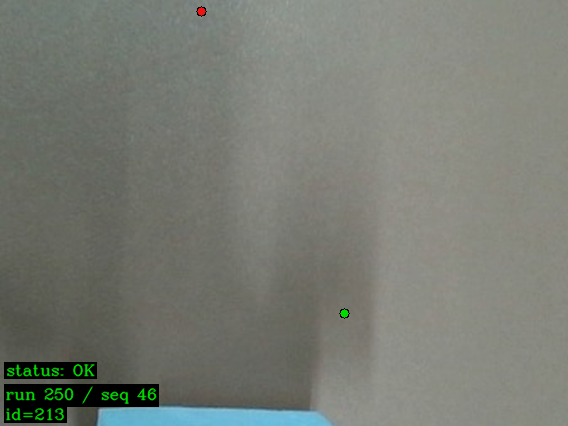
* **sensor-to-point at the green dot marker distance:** 19 cm
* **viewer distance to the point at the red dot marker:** 18 cm
